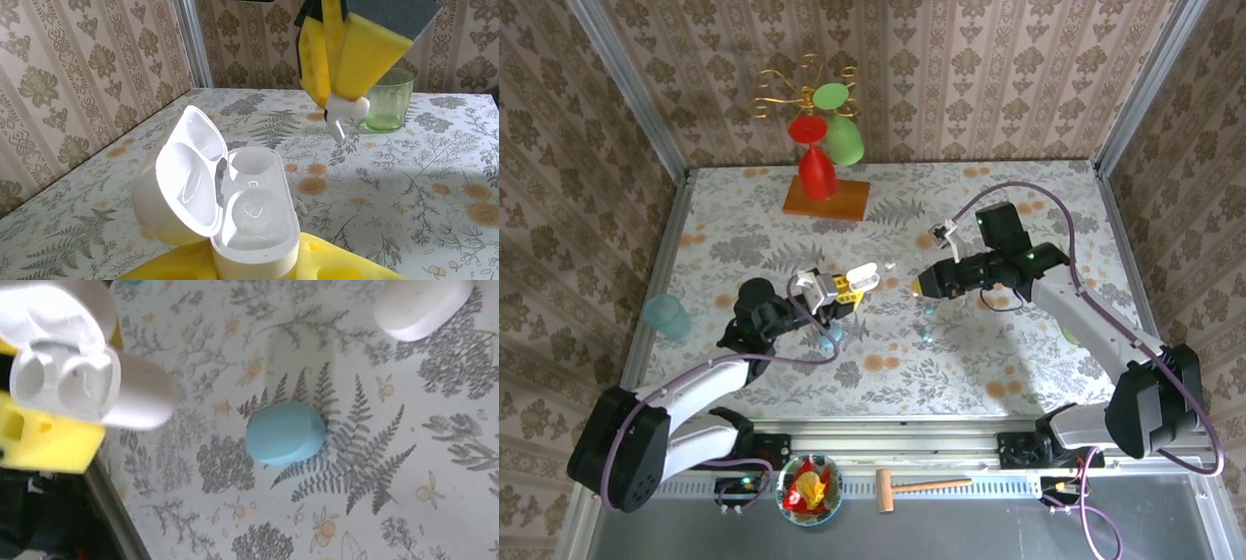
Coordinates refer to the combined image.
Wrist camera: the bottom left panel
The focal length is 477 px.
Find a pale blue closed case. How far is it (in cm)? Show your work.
Position in the image: (286, 432)
Edges: (246, 445), (323, 422)
Apparent size = √((323 − 246)² + (445 − 422)²) = 80 px
Real size ≈ 5.8 cm
Distance = focal length × real size ÷ apparent size = 477 × 5.8 ÷ 80 = 34.6 cm
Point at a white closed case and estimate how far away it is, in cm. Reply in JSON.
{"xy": [424, 291], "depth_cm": 28.1}
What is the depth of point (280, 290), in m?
0.406
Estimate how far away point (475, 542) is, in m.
0.254
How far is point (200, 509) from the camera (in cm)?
41.2
